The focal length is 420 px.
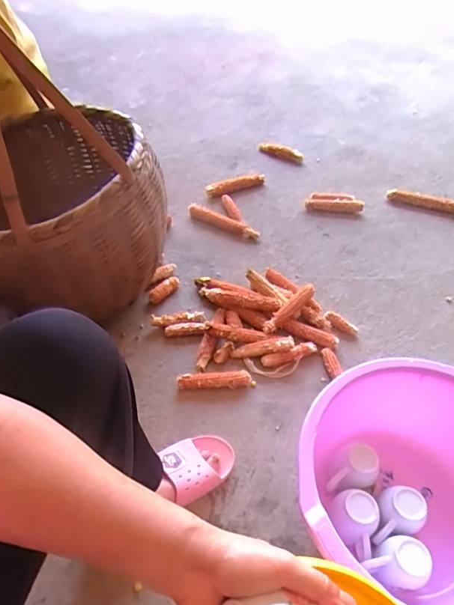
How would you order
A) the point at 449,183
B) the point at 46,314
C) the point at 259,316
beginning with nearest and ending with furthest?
the point at 46,314, the point at 259,316, the point at 449,183

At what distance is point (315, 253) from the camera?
107.9cm

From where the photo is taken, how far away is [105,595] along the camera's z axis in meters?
0.583

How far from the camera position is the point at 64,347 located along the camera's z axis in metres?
0.353

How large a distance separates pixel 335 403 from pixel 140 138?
56.8 centimetres

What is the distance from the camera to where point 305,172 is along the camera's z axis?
1300 mm

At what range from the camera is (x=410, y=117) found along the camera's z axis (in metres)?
1.545

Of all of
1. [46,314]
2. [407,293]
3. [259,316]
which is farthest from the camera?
[407,293]

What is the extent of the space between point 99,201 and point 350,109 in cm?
125.0

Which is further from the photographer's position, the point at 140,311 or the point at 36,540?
the point at 140,311

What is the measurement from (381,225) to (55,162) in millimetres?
826

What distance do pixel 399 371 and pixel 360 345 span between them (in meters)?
0.226

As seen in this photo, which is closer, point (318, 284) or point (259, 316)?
point (259, 316)

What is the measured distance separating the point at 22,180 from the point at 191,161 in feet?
1.680

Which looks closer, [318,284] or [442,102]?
[318,284]

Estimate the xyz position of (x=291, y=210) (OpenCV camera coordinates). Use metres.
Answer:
(0.181, -0.252, 1.183)

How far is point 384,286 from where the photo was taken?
3.304 feet

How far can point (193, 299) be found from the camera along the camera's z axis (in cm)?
96.2

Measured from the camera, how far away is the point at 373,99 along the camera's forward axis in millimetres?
1623

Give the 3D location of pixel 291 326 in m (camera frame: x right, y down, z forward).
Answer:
(0.137, 0.052, 0.886)

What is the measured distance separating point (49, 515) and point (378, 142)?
1502mm

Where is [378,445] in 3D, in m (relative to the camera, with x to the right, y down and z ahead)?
(0.267, 0.251, 0.714)

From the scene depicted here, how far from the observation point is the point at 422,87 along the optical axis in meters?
1.674
